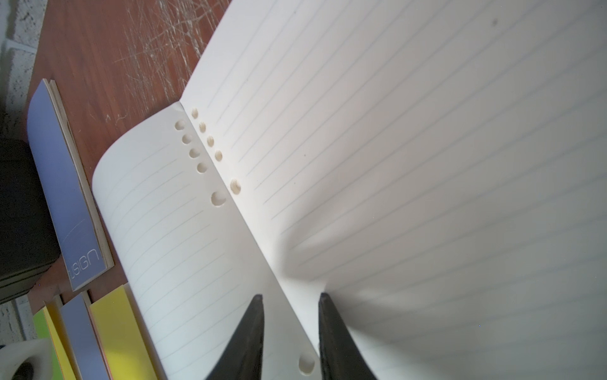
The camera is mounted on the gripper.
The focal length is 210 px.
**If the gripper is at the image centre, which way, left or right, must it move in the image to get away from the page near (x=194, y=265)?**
Right

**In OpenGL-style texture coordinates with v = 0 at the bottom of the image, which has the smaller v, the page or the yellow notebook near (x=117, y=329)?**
The yellow notebook

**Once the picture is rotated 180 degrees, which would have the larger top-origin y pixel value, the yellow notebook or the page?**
The page

